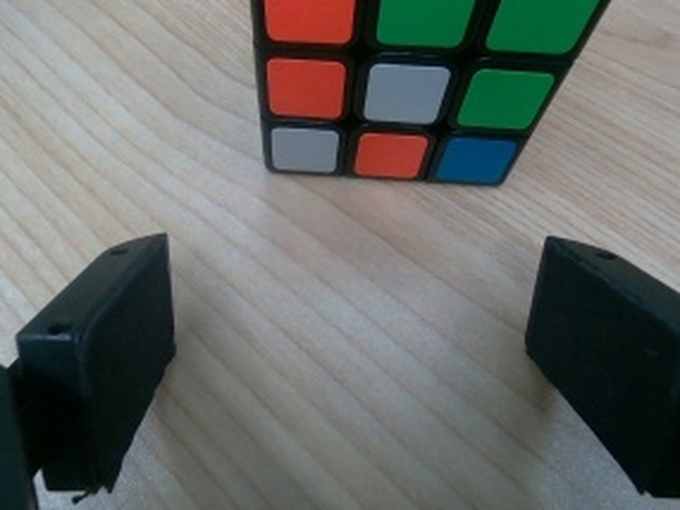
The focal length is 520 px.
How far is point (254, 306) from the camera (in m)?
0.107
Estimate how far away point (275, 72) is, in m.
0.094
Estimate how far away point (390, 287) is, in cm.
10.9
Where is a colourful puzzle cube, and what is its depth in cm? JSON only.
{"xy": [418, 51], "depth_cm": 8.8}
